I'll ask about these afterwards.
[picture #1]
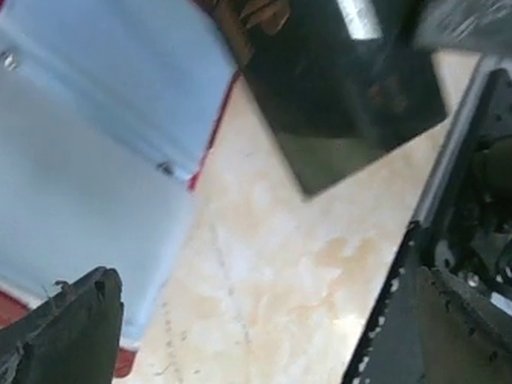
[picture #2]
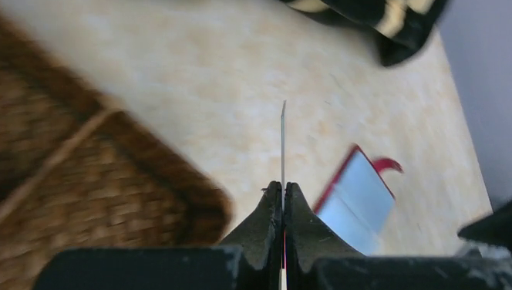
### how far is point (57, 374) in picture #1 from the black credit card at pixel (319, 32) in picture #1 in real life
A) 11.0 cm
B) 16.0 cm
A

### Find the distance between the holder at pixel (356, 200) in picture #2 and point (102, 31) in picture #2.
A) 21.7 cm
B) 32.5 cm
B

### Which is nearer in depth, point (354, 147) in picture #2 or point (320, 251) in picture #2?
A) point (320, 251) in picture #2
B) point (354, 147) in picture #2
A

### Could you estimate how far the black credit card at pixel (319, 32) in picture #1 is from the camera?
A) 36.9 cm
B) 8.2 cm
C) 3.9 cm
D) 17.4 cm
D

